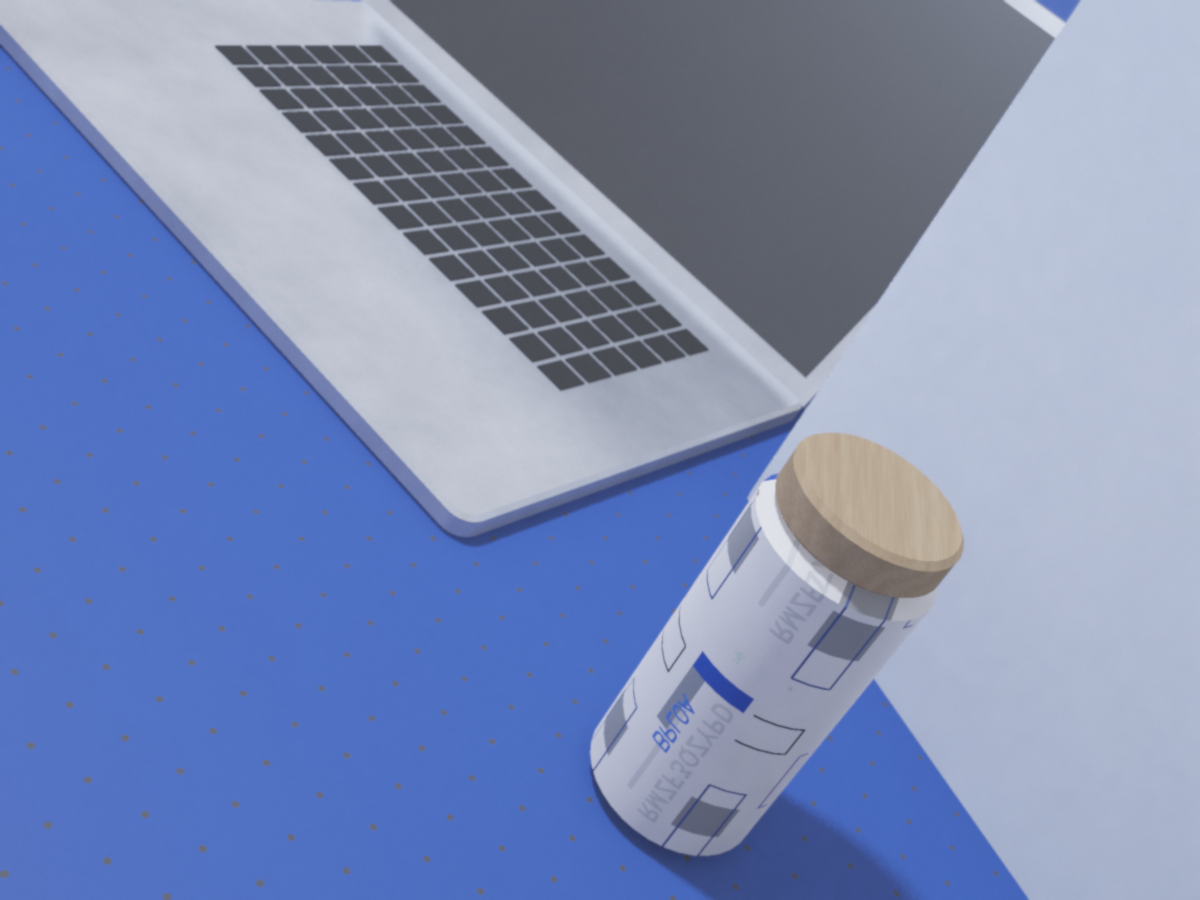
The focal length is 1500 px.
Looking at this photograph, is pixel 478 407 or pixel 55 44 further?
pixel 55 44

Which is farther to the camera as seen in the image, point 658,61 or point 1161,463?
point 658,61

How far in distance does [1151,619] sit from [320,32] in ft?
1.73

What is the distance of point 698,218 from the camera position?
0.76 metres

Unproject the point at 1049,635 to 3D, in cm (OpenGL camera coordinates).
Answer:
(16.2, -6.7, -53.9)

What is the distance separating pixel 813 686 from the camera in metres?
0.43

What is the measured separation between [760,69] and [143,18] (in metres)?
0.31

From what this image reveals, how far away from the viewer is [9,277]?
1.831 feet

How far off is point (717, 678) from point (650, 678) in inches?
1.24

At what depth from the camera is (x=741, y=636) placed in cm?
43.5

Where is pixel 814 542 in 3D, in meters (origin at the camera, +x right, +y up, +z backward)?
(0.060, -0.026, -0.415)

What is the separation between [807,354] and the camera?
730 millimetres

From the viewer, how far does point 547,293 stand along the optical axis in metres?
0.70

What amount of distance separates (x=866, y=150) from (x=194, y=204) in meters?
0.33

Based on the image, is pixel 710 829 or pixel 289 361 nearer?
pixel 710 829

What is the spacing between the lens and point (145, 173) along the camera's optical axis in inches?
24.72

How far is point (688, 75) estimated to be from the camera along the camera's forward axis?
0.78 metres
